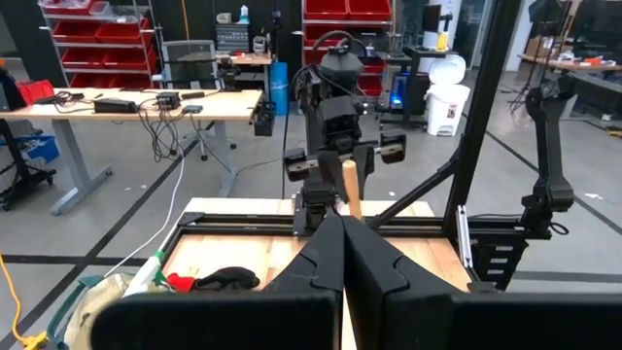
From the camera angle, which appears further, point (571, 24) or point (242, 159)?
point (571, 24)

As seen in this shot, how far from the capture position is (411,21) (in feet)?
14.455

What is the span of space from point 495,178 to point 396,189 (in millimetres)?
1046

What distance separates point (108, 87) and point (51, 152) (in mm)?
2024

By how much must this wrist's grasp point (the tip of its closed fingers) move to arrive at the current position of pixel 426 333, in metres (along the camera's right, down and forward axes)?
(0.005, 0.002, -0.067)

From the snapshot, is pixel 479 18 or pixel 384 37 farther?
pixel 479 18

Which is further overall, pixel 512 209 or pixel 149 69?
pixel 149 69

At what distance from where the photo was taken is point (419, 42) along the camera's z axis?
13.098 feet

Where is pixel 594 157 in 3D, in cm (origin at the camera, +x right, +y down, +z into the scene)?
(321.6, -24.0, 356.5)

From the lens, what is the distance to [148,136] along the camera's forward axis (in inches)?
147.14

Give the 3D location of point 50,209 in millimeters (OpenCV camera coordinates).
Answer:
(-2050, 245, 2421)

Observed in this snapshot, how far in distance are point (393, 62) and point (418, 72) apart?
34.1 centimetres

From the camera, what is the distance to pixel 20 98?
2072 millimetres

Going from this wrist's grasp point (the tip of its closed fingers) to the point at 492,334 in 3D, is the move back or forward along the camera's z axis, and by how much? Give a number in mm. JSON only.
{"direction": "back", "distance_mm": 73}

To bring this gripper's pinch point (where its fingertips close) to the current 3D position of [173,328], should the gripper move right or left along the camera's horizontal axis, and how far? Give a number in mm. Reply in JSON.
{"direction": "left", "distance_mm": 26}

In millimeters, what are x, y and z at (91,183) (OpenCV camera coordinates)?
(-1922, 46, 2703)

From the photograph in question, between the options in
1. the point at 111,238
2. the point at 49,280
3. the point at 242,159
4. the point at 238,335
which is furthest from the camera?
the point at 242,159

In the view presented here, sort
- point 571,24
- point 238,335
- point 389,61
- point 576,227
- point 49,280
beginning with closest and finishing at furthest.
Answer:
point 238,335 < point 49,280 < point 576,227 < point 389,61 < point 571,24

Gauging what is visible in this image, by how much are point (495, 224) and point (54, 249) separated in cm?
252.4

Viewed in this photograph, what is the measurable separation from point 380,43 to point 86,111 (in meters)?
3.682

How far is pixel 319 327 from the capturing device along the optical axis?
0.036m

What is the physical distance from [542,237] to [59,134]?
307.2cm

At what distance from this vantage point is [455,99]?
145.99 inches

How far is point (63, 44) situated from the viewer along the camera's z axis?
13.980ft

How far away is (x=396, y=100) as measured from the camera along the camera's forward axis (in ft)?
14.556

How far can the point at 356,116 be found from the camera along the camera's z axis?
1.425 feet

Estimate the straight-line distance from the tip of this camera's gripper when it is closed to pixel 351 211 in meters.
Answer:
0.322
